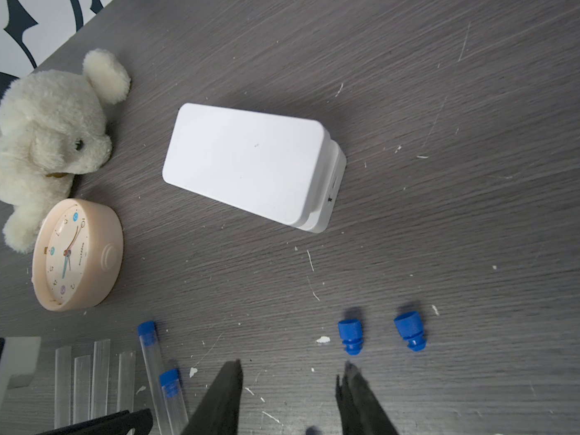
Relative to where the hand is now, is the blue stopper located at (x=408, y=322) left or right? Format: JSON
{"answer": "right"}
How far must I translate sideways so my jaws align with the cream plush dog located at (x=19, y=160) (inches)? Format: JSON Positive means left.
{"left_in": 11.6}
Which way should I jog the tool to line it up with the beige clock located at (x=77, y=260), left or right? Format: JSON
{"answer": "left"}
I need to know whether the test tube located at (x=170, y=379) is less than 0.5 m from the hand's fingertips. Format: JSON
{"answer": true}
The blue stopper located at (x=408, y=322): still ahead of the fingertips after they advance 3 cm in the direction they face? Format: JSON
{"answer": true}
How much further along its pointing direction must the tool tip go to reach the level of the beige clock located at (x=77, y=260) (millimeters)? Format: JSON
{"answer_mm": 197}
